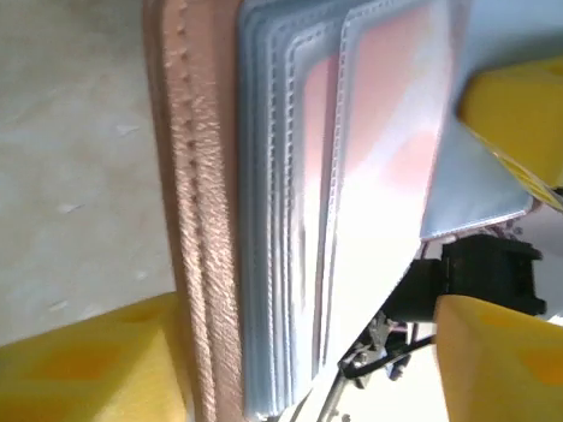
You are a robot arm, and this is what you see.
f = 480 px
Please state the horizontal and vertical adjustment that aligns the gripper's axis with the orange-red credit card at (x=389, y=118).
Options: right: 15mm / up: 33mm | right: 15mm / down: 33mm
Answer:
right: 15mm / up: 33mm
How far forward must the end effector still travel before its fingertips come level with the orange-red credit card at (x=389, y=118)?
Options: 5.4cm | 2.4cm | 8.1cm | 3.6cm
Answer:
2.4cm
